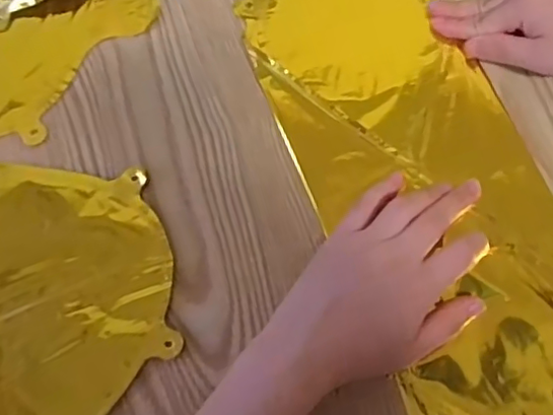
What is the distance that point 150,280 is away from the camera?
1.341 ft

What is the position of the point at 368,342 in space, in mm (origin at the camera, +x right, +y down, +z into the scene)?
(51, 71, 333)

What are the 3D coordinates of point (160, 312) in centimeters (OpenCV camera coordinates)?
(-6.4, 6.0, 40.4)

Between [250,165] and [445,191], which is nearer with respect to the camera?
[445,191]

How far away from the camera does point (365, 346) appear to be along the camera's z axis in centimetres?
33.3

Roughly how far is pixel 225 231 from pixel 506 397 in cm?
20.0

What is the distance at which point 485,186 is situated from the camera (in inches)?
14.86

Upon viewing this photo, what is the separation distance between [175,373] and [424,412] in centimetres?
14.8

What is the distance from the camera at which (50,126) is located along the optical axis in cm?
44.9

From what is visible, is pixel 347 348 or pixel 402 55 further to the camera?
pixel 402 55

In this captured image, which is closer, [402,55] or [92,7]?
[402,55]

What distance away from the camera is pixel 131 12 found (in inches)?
17.98

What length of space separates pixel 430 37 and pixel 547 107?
96 millimetres

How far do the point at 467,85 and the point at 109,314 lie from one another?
26.6 cm

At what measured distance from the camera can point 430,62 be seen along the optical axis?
0.404 metres

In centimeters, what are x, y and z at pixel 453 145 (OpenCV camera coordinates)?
(11.7, -4.1, 39.0)

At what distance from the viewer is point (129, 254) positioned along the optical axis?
413mm

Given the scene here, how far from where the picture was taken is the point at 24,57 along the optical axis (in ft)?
1.528

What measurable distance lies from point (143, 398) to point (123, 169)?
0.140 m

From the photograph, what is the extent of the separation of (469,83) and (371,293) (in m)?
0.162

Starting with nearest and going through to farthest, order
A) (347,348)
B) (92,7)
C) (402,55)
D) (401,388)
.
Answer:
(347,348)
(401,388)
(402,55)
(92,7)

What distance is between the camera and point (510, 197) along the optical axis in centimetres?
37.2

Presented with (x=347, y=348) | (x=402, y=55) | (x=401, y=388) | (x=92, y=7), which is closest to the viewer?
(x=347, y=348)
